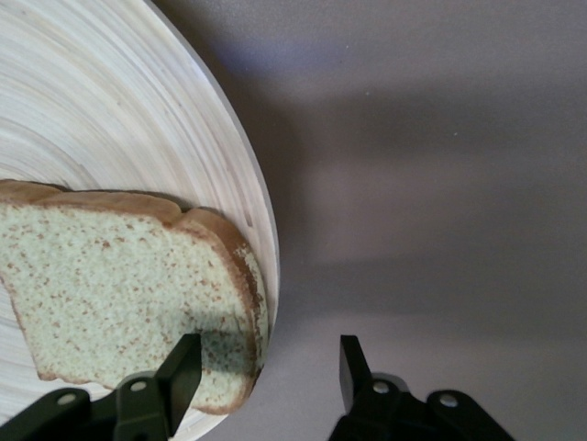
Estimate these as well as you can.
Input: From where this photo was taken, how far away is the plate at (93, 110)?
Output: 5.9 inches
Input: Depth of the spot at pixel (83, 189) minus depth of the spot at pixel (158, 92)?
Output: 1.5 inches
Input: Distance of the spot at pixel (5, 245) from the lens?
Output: 6.6 inches
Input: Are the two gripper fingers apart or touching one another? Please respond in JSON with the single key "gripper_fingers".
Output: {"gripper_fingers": "apart"}
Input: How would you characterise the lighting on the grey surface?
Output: The lighting is uneven, with soft shadows falling across the grey surface.
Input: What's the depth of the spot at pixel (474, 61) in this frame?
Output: 5.9 inches
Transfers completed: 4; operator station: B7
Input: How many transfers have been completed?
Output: 4 transfers have been completed.
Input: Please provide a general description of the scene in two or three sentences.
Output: Sliced bread with a brown crust rests on a round, pale plate with a streaked pattern, on the left side of the view. The plate sits on a plain grey surface, which is otherwise largely empty. Two black gripper fingers extend into view from the bottom edge.
